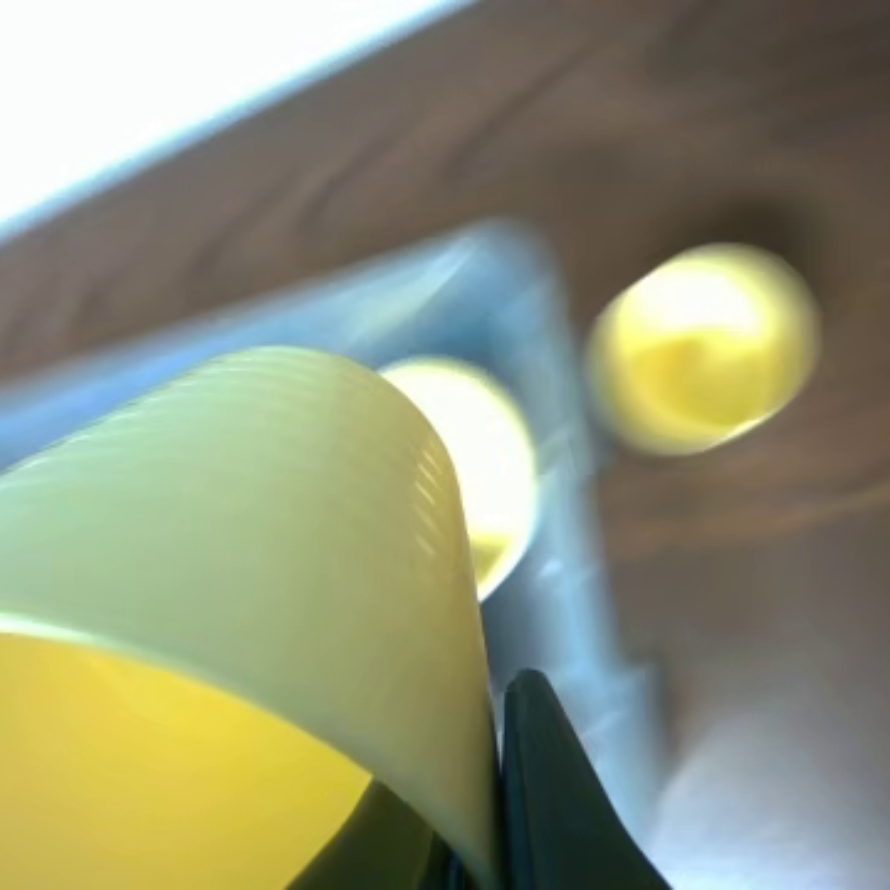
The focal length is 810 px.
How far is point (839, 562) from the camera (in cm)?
37.1
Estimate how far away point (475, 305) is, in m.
0.433
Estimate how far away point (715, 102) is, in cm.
41.2
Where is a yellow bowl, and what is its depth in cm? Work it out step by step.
Location: (703, 337)
Edge pixels: (599, 399), (810, 294)
Apparent size = √((810 − 599)² + (399 − 294)²) = 236 px
Actual size ≈ 11.4 cm
Depth = focal length × actual size / apparent size = 810 × 11.4 / 236 = 39.1 cm
